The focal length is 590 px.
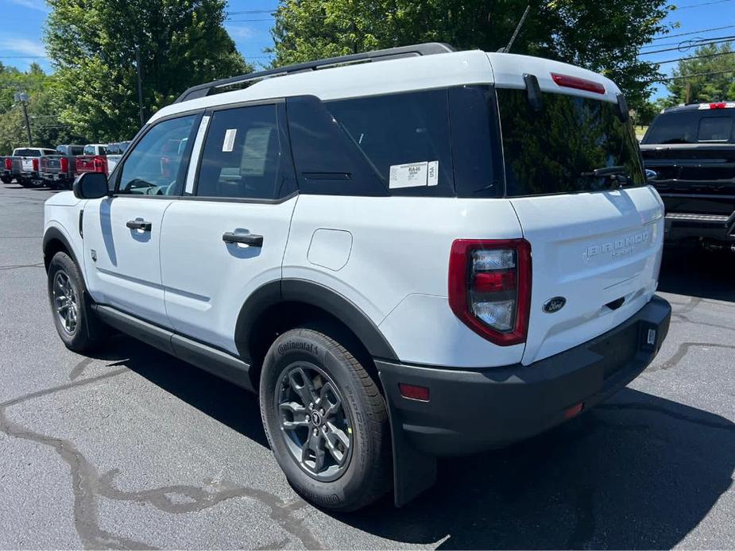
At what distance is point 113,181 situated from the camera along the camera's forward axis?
4.15 meters

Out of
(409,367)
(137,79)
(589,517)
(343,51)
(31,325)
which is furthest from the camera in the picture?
(137,79)

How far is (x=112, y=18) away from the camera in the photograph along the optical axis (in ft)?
87.7

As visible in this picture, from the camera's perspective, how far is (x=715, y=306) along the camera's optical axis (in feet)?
20.9

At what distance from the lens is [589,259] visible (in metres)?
2.47

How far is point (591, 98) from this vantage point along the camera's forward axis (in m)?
2.88

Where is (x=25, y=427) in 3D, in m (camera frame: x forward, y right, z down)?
(3.57, -2.07, 0.92)

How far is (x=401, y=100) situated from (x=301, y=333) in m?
1.11

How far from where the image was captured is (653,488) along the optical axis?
2.93m

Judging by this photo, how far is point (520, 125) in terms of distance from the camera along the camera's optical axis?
2367mm

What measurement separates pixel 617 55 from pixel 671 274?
7.67 m

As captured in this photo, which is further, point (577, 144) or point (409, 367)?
point (577, 144)

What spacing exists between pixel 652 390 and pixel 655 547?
182 cm

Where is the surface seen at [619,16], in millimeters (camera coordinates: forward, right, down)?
(12312, 5253, -5410)

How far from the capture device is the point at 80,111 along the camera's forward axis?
2873 centimetres

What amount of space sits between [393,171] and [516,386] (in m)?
0.98

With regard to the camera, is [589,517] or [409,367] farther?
[589,517]

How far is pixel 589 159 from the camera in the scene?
108 inches

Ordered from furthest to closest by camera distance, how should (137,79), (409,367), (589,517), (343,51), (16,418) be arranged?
(137,79)
(343,51)
(16,418)
(589,517)
(409,367)

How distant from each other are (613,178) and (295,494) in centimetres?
221

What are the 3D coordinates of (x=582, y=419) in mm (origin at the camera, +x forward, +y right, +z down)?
(3654, 1328, 893)

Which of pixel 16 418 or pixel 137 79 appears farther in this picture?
pixel 137 79

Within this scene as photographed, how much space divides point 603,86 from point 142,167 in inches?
113
